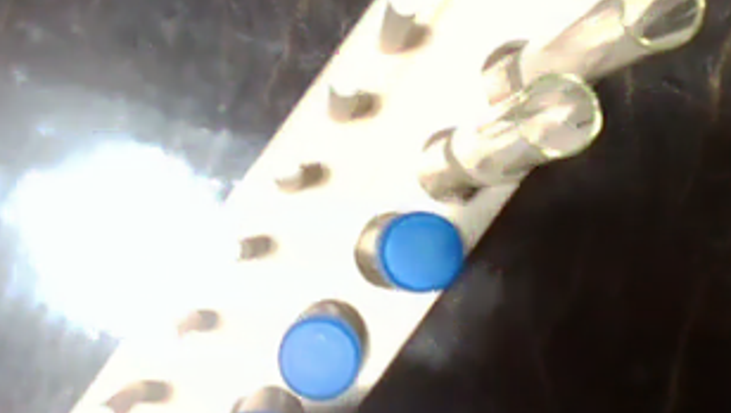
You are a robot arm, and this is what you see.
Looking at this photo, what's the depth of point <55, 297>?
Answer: Along the camera's viewing axis, point <55, 297> is 361 millimetres out.
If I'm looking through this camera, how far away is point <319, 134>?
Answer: Point <319, 134> appears at a camera distance of 357 millimetres.
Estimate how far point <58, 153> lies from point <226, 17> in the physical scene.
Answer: Measured in 3D, the distance from point <226, 17> to point <58, 153> is 74 millimetres.
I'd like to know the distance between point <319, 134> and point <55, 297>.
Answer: Measured point to point, point <319, 134> and point <55, 297> are 106 millimetres apart.
